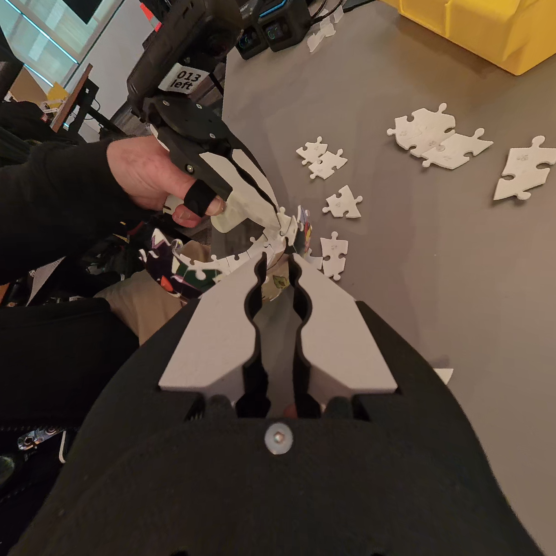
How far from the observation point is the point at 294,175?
26.8cm

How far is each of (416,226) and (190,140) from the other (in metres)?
0.198

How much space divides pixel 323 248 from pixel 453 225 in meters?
0.095

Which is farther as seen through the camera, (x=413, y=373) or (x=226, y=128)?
(x=226, y=128)

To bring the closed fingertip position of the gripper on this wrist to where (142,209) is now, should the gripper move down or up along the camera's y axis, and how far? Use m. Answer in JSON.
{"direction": "up", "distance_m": 0.061}

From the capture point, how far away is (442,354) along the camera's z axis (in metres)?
0.141

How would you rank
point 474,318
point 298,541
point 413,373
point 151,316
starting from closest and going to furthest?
point 298,541, point 413,373, point 474,318, point 151,316

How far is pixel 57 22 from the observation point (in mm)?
3321

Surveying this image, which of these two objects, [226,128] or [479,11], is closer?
[479,11]

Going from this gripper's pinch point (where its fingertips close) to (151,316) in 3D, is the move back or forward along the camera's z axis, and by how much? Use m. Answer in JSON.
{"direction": "forward", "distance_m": 0.185}

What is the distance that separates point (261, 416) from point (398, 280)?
0.488 feet

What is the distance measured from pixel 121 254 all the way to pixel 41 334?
1.948 m

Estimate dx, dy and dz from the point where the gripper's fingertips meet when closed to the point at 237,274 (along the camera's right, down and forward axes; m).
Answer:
(-0.020, 0.013, -0.043)

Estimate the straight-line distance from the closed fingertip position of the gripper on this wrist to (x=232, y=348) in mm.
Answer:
88

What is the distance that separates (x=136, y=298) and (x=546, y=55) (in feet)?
1.586

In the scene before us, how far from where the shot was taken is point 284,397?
0.602ft

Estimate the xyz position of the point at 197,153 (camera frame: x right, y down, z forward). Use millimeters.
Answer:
(-68, -106, 198)

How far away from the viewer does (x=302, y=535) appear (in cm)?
3.8

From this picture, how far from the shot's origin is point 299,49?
38.0 centimetres

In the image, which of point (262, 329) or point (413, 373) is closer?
point (413, 373)

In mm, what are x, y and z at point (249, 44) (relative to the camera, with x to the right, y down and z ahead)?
(-56, -460, 460)

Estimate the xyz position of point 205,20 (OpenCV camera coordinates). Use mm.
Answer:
(-48, -170, 154)

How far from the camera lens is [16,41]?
11.282 feet

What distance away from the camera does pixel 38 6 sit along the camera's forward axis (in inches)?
125.56

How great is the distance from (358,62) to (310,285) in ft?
1.066

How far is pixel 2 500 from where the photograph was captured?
15.7 centimetres

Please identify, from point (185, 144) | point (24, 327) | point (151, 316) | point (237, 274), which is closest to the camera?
point (237, 274)
